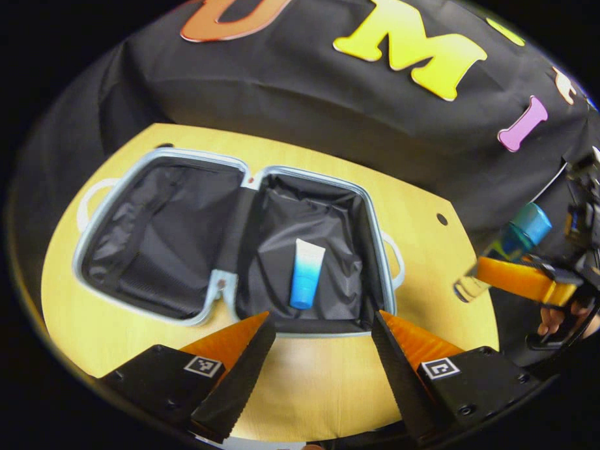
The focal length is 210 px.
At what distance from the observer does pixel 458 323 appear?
1.060 ft

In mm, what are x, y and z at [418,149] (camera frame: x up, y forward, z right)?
(253, 485, 331)

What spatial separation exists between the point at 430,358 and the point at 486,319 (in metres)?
0.60

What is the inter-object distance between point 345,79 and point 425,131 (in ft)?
0.88

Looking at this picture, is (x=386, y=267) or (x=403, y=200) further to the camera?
(x=403, y=200)

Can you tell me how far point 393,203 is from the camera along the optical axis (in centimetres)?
51.8

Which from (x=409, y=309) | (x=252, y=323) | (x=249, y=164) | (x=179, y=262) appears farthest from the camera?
(x=249, y=164)

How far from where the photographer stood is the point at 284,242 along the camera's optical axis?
1.094 feet

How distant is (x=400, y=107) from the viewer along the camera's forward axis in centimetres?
38.6

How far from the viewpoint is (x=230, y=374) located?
65 millimetres

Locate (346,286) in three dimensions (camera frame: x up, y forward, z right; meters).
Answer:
(-0.113, 0.311, 0.072)

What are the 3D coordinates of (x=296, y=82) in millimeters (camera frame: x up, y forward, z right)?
(369, 366, -24)

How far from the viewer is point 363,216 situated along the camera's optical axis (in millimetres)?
366

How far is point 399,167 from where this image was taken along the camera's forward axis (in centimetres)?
55.7

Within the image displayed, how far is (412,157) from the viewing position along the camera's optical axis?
51.5 centimetres

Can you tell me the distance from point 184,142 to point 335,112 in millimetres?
390

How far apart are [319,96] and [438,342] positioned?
20.72 inches

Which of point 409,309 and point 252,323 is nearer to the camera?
point 252,323

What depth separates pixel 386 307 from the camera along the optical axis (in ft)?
0.81

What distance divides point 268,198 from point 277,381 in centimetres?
34.4

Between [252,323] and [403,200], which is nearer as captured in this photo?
[252,323]

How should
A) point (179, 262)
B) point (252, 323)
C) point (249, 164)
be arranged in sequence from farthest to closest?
point (249, 164) > point (179, 262) > point (252, 323)

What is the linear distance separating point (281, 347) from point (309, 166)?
45.8 centimetres
